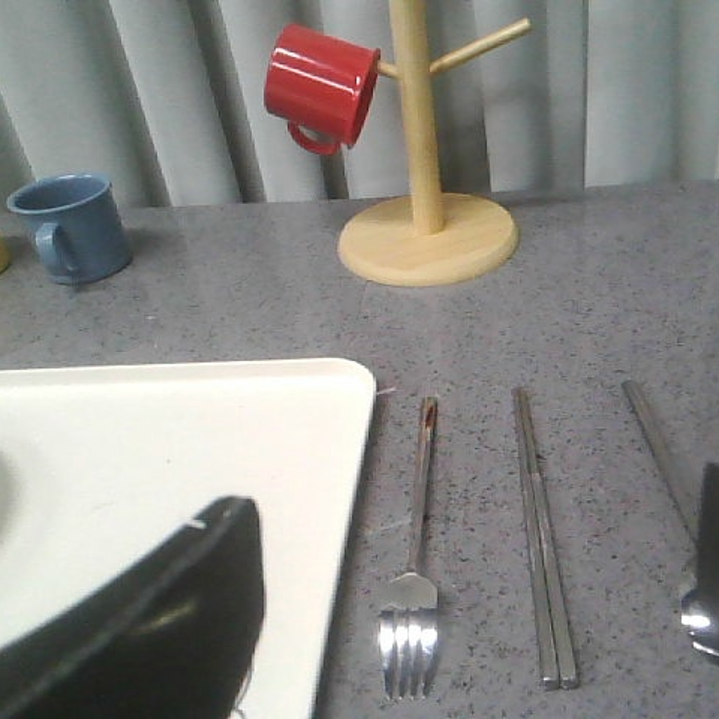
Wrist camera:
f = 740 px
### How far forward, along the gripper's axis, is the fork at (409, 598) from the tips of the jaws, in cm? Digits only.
17.4

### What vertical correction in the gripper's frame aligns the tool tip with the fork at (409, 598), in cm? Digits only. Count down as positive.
15.4

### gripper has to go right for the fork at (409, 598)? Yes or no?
No

